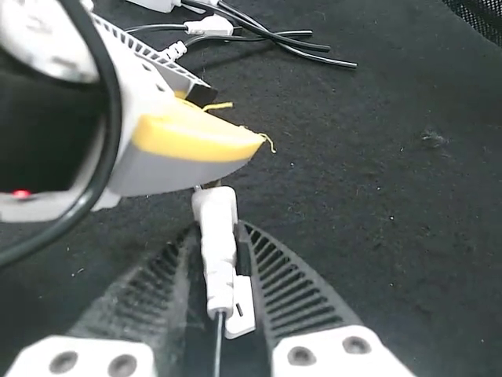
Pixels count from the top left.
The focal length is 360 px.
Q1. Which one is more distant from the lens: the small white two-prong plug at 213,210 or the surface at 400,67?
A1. The surface at 400,67.

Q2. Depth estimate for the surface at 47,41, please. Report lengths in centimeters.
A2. 7.2 centimeters.

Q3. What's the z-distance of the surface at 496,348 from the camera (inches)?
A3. 8.0 inches.

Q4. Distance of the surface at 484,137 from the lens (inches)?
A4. 11.4 inches.

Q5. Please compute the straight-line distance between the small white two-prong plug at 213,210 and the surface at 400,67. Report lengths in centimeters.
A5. 26.8 centimeters.

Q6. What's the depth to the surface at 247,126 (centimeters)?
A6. 25.4 centimeters.

